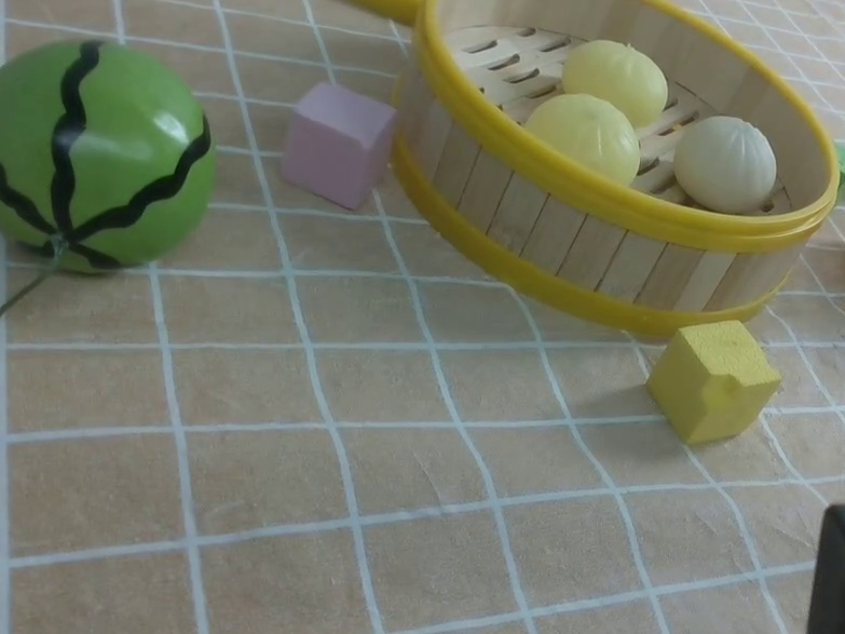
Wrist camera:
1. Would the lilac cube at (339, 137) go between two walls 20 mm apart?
No.
